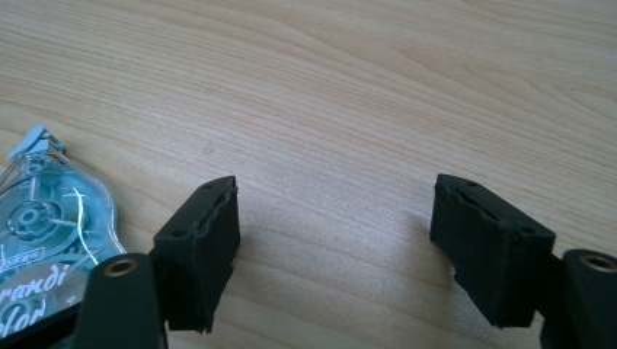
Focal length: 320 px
Question: Any idea how far pixel (69, 178) is from the dispenser at pixel (51, 218) in meters?
Answer: 0.017

Question: Depth to the dispenser at pixel (51, 218), please. Answer in meters.
Answer: 0.096

Question: distance camera pixel (336, 141)
Answer in meters.
Answer: 0.127

Question: Is it more than 0.07 m from the camera to pixel (69, 178)?
Answer: Yep.

Question: Guess how far pixel (307, 95) is from the lens. Answer in meters.
Answer: 0.140

